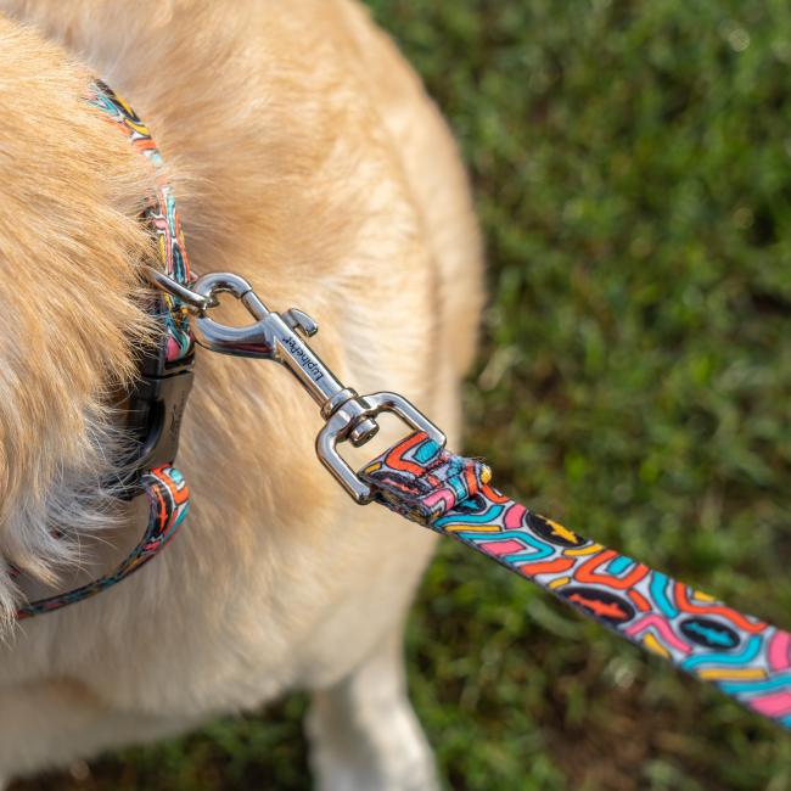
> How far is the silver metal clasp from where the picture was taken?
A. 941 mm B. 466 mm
B
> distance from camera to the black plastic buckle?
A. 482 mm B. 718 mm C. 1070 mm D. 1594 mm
A
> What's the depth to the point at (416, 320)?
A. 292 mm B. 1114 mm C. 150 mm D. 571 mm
D
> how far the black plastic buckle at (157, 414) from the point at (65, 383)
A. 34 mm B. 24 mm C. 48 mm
A
